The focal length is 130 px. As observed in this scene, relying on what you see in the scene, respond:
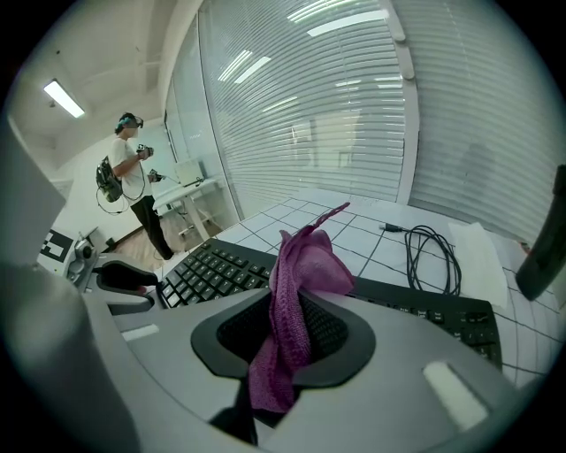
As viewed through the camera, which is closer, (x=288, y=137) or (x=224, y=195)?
(x=288, y=137)

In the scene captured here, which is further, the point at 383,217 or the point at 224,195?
the point at 224,195

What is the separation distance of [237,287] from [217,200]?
1506mm

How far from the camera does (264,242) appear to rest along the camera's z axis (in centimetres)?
24.6

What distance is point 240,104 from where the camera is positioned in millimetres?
545

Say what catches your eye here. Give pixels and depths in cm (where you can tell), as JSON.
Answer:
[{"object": "keyboard", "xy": [212, 271], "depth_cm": 16.8}, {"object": "person", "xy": [133, 181]}, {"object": "cloth", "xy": [296, 304], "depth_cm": 9.2}]

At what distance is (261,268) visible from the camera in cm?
16.1

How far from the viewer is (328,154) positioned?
41.0cm

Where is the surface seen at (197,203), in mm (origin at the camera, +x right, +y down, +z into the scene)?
(-1487, -365, 2069)

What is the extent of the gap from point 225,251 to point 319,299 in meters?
0.17

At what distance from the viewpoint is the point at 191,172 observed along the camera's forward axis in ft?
4.08

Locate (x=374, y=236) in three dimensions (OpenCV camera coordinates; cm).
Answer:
(16.2, 2.2, 21.1)

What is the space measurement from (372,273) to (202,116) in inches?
55.48

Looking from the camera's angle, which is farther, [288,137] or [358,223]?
[288,137]

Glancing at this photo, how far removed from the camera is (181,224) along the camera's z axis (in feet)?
6.88

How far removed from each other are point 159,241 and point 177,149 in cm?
201.5

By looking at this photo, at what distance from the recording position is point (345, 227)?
0.25 metres

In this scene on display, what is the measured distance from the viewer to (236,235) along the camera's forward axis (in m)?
0.28
